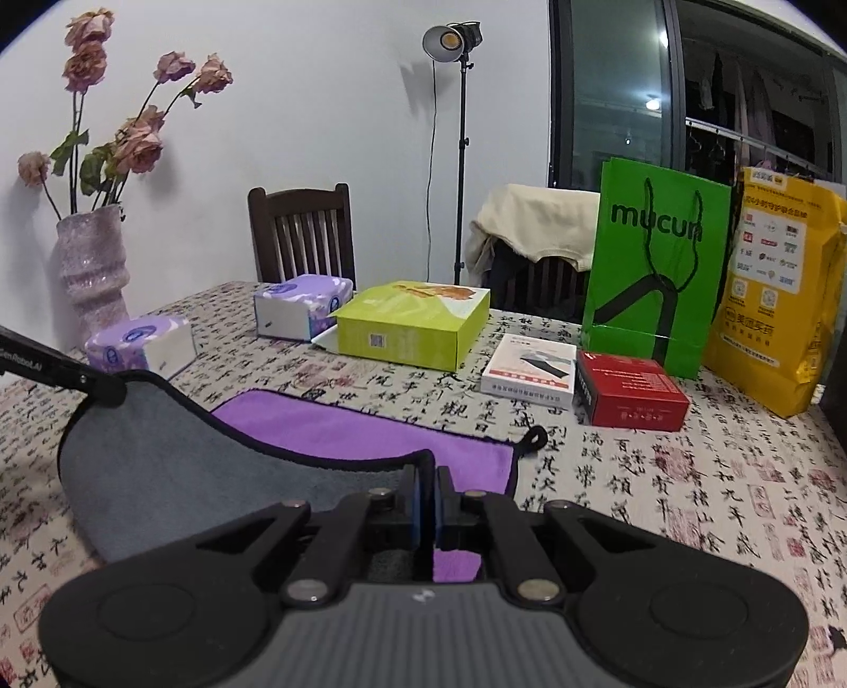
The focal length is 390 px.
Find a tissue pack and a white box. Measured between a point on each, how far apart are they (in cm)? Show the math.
Tissue pack: at (295, 309), depth: about 49.7 cm
White box: at (528, 369), depth: about 41.0 cm
Offset in the image plane: about 29.3 cm
Depth offset = 49.7 - 41.0 = 8.7 cm
Straight-line distance = sqrt(offset in the image plane^2 + depth offset^2) = sqrt(29.3^2 + 8.7^2) = 30.6 cm
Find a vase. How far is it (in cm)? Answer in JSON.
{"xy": [98, 290], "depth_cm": 45.4}
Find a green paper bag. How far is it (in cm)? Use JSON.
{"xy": [660, 247], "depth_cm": 39.9}
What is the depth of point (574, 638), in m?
0.044
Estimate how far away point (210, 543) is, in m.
0.066
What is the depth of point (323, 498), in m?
0.175
